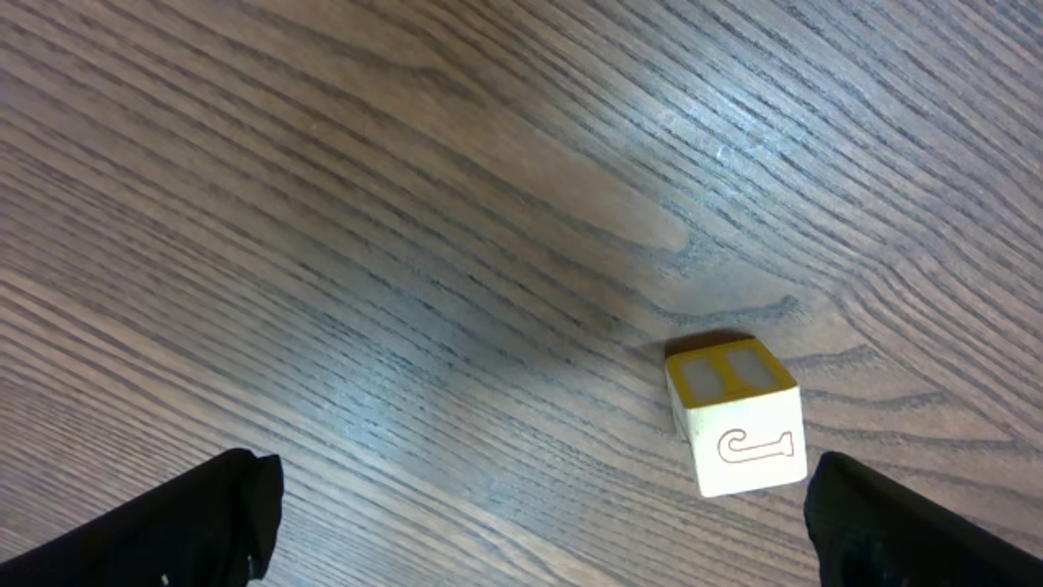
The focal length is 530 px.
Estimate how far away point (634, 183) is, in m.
0.149
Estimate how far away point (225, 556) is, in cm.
8.8
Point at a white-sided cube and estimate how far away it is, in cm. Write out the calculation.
Location: (734, 385)
Opposite edges: (725, 344), (754, 488)
Apparent size = sqrt((754 - 725)^2 + (488 - 344)^2) = 147 px
Actual size ≈ 4.1 cm
Distance = focal length * actual size / apparent size = 530 * 4.1 / 147 = 14.8 cm
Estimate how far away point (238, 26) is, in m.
0.139
